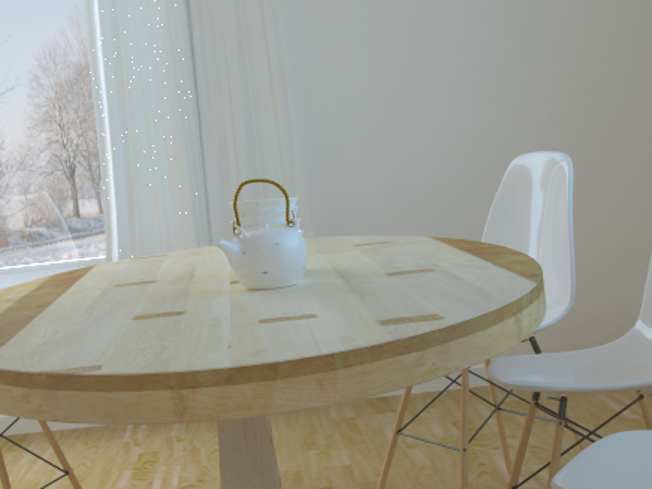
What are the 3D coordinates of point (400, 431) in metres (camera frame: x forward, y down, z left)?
(3.63, 0.50, -0.19)

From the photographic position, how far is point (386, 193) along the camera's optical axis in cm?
510

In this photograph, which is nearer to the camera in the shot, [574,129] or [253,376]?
[253,376]

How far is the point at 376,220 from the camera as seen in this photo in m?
5.10

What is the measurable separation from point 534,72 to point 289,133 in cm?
96

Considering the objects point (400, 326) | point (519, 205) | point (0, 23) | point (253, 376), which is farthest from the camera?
point (0, 23)

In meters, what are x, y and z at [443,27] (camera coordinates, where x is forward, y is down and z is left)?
(5.07, -0.82, -0.44)

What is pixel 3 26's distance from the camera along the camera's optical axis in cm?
504

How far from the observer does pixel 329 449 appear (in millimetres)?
4360

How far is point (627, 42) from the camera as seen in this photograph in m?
5.13

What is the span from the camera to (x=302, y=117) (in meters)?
5.06

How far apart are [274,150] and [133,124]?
21.2 inches

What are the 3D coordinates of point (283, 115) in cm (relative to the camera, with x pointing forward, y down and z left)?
(497, -48, 16)

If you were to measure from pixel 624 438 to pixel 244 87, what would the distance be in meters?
3.00

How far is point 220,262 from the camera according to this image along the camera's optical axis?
10.7 feet

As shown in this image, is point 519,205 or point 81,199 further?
point 81,199

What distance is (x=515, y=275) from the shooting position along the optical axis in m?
2.35

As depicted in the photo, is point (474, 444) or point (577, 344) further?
point (577, 344)

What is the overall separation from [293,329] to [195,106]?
121 inches

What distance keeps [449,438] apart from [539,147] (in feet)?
4.33

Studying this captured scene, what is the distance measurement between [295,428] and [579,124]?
1.58 m

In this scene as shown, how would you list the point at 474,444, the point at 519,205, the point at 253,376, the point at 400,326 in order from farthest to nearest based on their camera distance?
the point at 474,444 > the point at 519,205 > the point at 400,326 > the point at 253,376

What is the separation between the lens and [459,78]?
5092 mm
